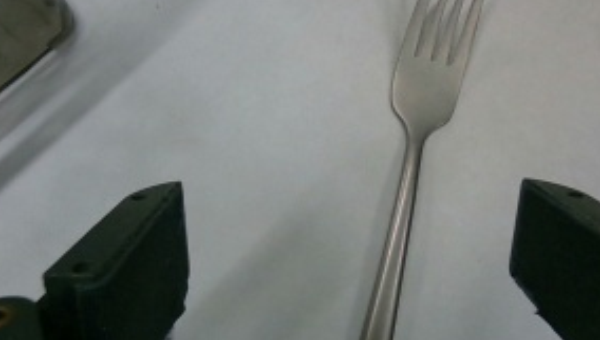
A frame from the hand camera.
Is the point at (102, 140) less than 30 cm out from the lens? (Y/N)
Y
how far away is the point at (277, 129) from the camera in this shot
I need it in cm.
15.6 cm
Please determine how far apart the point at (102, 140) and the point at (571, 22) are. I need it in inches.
6.9 in
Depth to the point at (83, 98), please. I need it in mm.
157 mm
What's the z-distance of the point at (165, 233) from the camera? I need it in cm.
8.5 cm
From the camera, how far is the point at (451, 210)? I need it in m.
0.150 m
